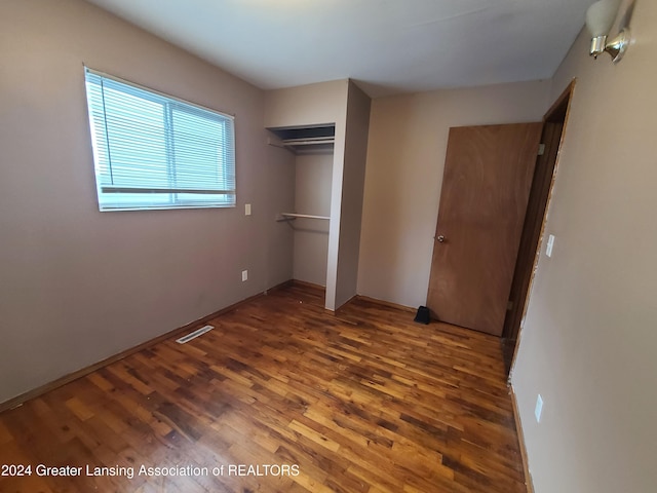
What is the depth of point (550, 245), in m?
1.68
